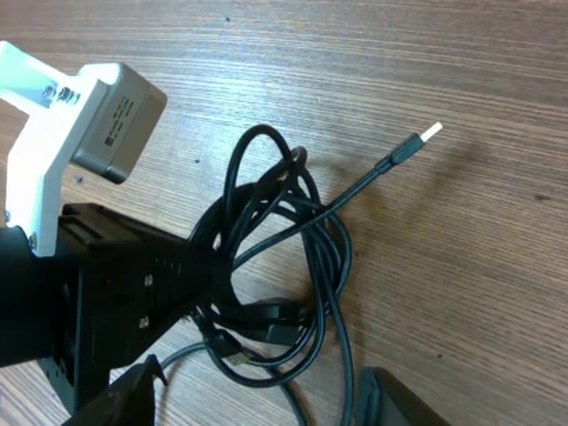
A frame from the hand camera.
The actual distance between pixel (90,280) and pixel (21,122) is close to 15.2 inches.
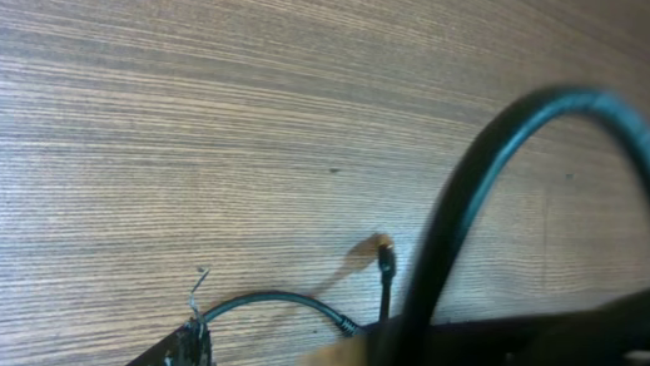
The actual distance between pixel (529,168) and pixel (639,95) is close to 8.4 inches.
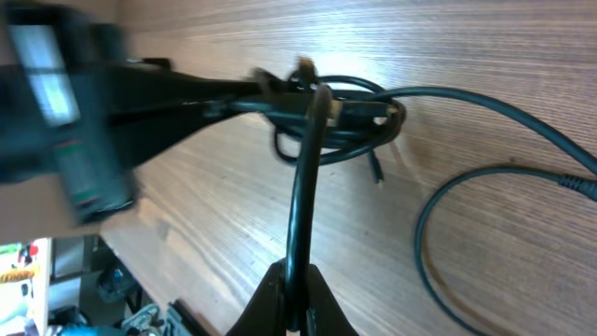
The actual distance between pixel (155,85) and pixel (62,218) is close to 31.2 inches.
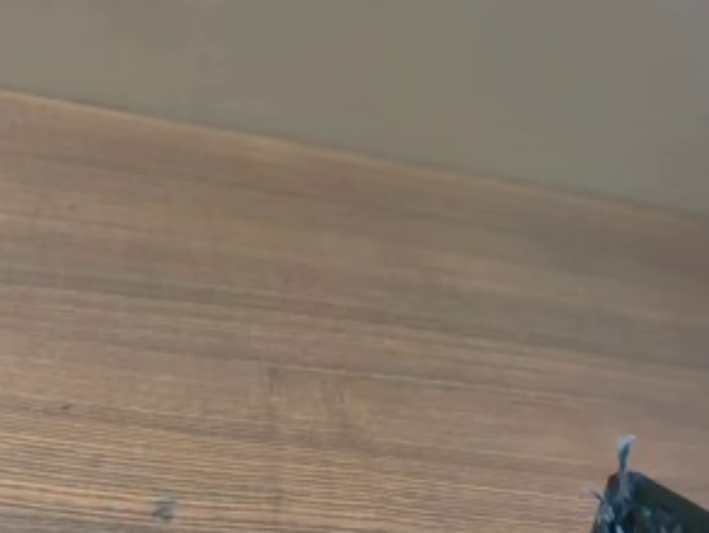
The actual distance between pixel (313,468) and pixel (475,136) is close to 15.6 inches.
